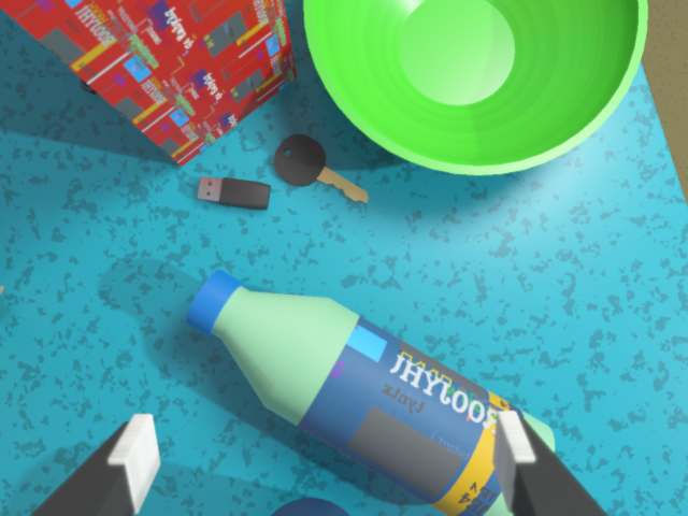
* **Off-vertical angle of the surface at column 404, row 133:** 45°
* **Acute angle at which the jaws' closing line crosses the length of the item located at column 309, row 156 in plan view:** 33°
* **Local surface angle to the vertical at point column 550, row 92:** 51°
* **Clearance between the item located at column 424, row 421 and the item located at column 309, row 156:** 5.7 centimeters
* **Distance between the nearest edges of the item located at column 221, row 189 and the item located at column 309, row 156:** 0.7 centimeters
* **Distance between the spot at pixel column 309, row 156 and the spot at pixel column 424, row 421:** 14.9 centimeters
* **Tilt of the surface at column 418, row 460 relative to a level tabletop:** 22°
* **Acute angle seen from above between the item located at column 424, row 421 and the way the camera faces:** 63°
